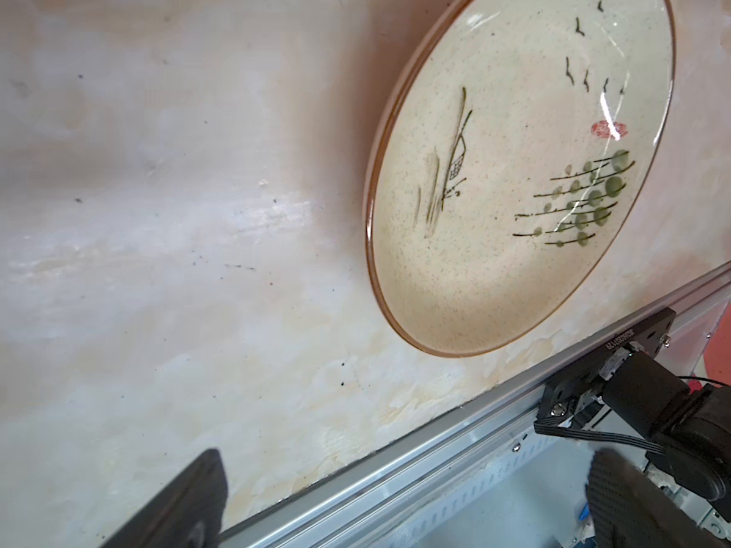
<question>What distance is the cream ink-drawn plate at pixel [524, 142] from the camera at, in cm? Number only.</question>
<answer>19.8</answer>
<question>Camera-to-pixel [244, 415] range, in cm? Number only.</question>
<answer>20.6</answer>
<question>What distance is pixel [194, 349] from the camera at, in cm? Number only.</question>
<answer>17.5</answer>
